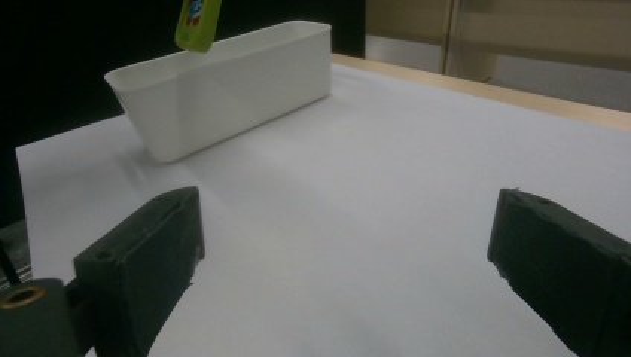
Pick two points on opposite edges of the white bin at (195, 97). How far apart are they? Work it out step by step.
Physical span ≈ 25.6 cm
Edge pixels: (131, 118), (329, 63)
Span in pixels = √((329 - 131)² + (118 - 63)²) = 205 px
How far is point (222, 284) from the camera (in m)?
0.233
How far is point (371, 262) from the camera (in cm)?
23.5
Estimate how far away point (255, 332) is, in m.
0.201
